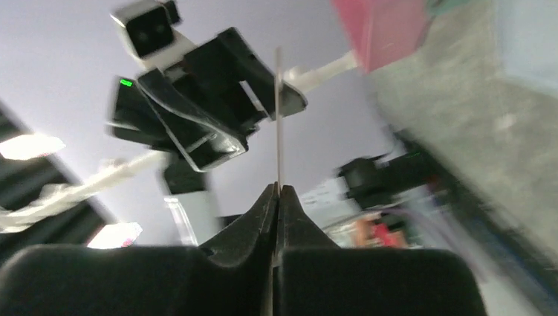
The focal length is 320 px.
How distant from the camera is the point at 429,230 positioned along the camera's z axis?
79.9 centimetres

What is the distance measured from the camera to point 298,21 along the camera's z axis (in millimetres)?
723

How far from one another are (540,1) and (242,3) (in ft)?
2.094

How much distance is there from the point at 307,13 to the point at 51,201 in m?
0.735

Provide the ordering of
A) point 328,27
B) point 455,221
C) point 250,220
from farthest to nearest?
point 328,27 > point 455,221 > point 250,220

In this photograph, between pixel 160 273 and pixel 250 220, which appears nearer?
pixel 160 273

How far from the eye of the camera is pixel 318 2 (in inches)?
27.74

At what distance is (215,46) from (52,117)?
0.742m

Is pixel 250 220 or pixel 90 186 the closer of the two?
pixel 250 220

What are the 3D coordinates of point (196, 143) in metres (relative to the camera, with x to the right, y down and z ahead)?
(-0.074, -0.013, 0.293)

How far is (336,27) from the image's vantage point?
73.0 cm

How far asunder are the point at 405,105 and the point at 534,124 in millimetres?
347

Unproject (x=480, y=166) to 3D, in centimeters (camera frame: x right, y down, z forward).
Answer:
(23.7, 1.1, 36.7)

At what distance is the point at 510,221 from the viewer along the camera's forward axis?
34.5cm

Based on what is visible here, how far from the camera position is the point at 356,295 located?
1.18 inches

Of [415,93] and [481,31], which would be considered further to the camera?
[415,93]

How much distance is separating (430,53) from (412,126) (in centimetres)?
23.0

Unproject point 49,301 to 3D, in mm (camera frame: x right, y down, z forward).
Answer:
(-21, 13, 31)

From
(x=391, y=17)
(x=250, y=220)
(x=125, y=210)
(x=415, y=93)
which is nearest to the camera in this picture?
(x=250, y=220)

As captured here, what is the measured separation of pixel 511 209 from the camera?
0.331m

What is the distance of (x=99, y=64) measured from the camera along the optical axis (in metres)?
0.784

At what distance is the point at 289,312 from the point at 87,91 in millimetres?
940

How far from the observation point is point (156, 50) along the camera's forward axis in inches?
12.21
